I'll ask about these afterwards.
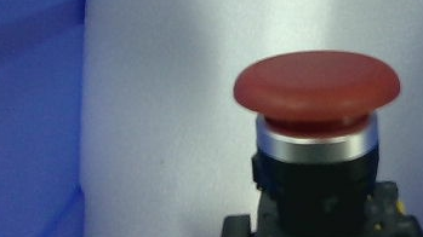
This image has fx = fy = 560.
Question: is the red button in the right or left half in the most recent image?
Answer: right

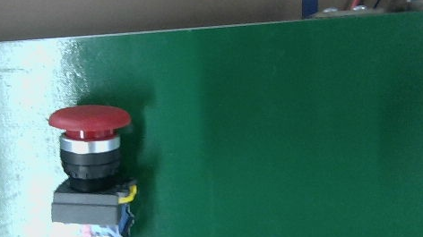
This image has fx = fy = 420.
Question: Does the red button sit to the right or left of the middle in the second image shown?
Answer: left

